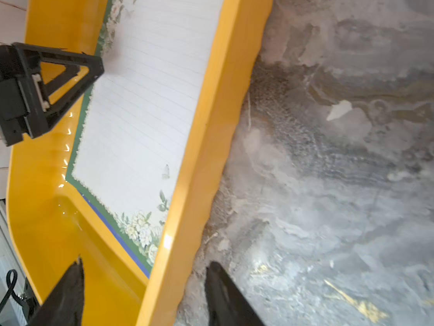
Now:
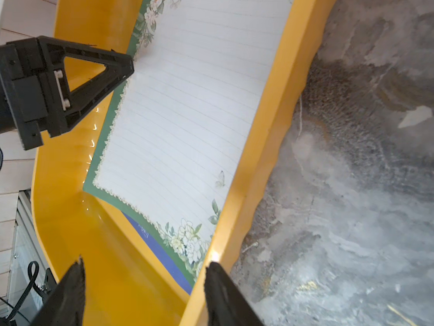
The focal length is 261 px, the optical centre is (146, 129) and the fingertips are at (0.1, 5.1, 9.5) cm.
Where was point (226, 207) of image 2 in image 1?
[174, 197]
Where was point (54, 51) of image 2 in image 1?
[30, 56]
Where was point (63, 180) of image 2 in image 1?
[38, 185]
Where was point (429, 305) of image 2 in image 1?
[356, 276]
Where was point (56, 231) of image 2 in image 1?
[32, 236]
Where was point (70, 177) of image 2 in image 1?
[45, 182]
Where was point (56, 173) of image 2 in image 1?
[31, 178]
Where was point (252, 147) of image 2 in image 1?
[193, 142]
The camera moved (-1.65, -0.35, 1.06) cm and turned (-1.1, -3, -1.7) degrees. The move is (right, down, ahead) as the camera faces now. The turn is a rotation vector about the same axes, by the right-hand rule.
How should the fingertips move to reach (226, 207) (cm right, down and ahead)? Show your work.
Match in image 1: (174, 197)
Lens distortion: small
Without the rotation = (174, 197) rotated by (1.1, 3, 1.7) degrees = (186, 193)
Shift in x = 186 − 226 = -40 px
Pixels from centre = 186 − 146 = 40 px
Depth = (focal length × move right − pixels from centre × move ahead) ÷ shift = (261 × (-1.65) − 40 × 1.06) ÷ (-40) = (-430.65 − 42.4) ÷ (-40) = -473.05 ÷ (-40) = 11.8 cm
Right of the camera ≈ 3.6 cm
Down from the camera ≈ 3.3 cm
From the fingertips = (right, down, depth) − fingertips = (3.6, 3.3, 11.8) − (0.1, 5.1, 9.5) = (3.5, -1.8, 2.3) cm
Would the fingertips close on that exact spot? no
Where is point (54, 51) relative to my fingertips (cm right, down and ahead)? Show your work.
Match in image 1: (30, 56)
Lens distortion: small
Without the rotation = (30, 56) rotated by (1.1, 3, 1.7) degrees = (48, 49)
Shift in x = 48 − 54 = -6 px, too small to triangulate
Depth ≈ 17.8 cm
Right of the camera ≈ -6.3 cm
Down from the camera ≈ -4.9 cm
From the fingertips = (right, down, depth) − fingertips = (-6.3, -4.9, 17.8) − (0.1, 5.1, 9.5) = (-6.4, -10.0, 8.3) cm
Would the fingertips close on that exact spot? no
